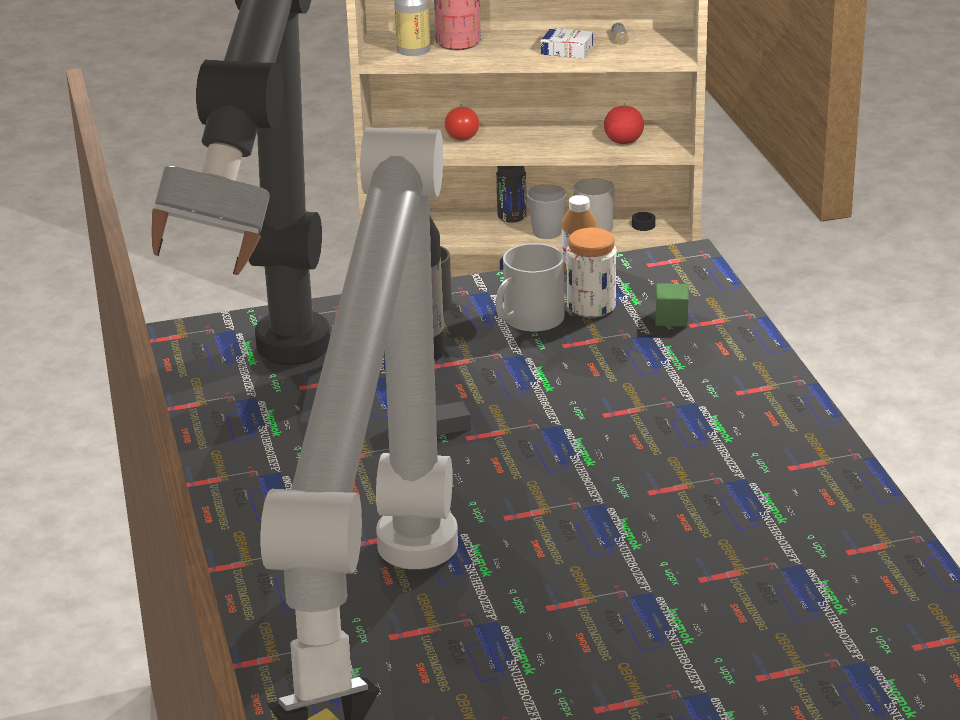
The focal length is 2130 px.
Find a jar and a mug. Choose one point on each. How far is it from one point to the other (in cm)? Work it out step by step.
Jar: at (591, 272), depth ≈ 303.8 cm
Mug: at (532, 287), depth ≈ 301.7 cm
Offset in the image plane ≈ 8.8 cm
Depth offset = 303.8 - 301.7 = 2.1 cm
Total distance = √(offset in the image plane² + depth offset²) = √(8.8² + 2.1²) = 9.0 cm
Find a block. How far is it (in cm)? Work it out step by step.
Location: (672, 305)
Edges: (671, 325), (672, 284)
Size in the image = √((672 - 671)² + (325 - 284)²) = 41 px
True size ≈ 5.9 cm
Depth = focal length · true size / size in the image = 2130 · 5.9 / 41 = 306.5 cm
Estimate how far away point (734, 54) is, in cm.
513.5
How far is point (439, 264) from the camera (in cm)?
293.0
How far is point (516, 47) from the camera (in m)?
4.12
